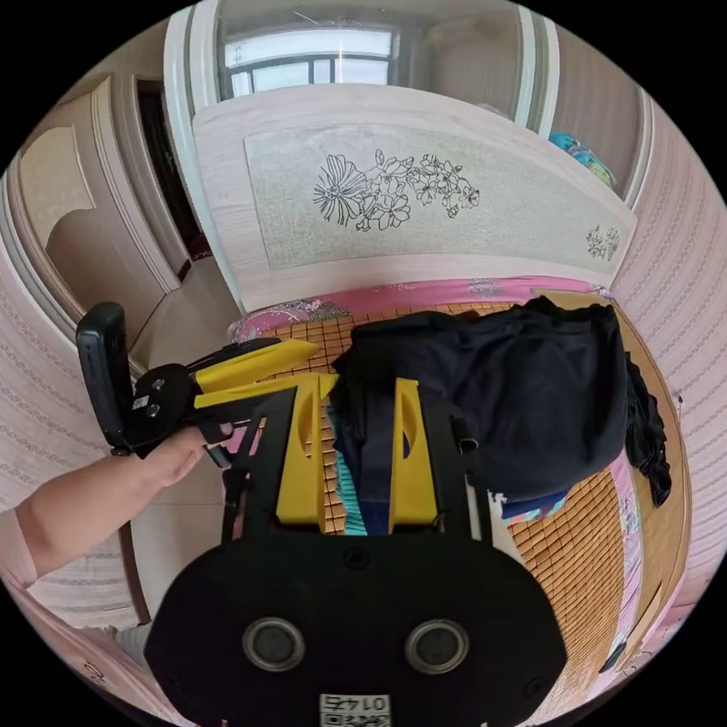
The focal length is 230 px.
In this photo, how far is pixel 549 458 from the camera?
218 millimetres

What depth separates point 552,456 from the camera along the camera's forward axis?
21.8 centimetres

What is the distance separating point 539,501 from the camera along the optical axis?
0.721 ft

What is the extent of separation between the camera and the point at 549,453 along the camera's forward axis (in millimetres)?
220

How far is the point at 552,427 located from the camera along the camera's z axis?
0.764ft

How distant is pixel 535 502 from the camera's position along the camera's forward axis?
0.726 ft
